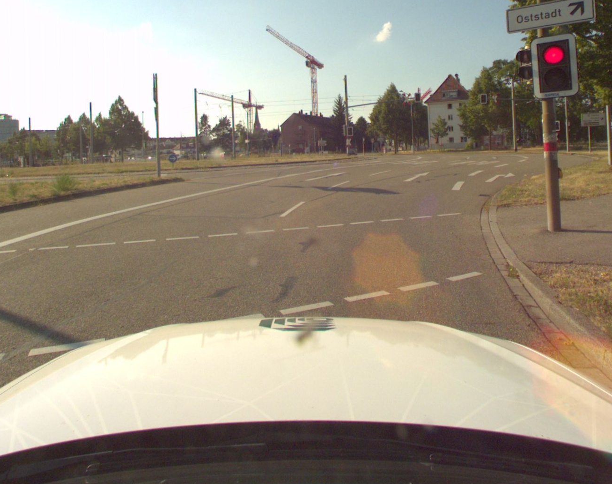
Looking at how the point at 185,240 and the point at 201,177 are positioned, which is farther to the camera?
the point at 201,177

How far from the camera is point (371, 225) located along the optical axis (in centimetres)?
894

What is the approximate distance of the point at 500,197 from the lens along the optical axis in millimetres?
11506

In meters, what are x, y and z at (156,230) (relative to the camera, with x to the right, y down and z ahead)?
(-2.87, -0.24, 8.71)

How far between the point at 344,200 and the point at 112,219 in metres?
6.10

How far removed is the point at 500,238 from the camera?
7.59 m

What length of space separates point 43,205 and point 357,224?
9543 mm

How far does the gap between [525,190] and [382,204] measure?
4.26 metres

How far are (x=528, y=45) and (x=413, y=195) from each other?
804cm

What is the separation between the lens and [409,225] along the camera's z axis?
29.0 feet

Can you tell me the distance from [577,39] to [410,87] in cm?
3083

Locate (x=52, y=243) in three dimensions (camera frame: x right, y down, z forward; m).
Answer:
(-4.28, 0.01, 7.66)

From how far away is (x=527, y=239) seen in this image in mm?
7291

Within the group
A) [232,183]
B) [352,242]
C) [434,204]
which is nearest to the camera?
[352,242]

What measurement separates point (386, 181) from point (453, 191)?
434cm

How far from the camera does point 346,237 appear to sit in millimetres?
7733

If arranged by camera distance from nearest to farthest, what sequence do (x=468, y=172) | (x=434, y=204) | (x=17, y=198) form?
(x=434, y=204), (x=17, y=198), (x=468, y=172)

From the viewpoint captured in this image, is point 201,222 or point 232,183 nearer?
point 201,222

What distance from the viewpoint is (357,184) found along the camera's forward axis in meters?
17.5

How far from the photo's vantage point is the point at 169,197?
14.6 metres

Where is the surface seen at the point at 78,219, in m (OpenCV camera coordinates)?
(-5.21, -0.52, 10.31)

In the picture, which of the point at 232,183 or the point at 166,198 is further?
the point at 232,183

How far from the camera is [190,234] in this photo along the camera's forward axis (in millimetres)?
8275
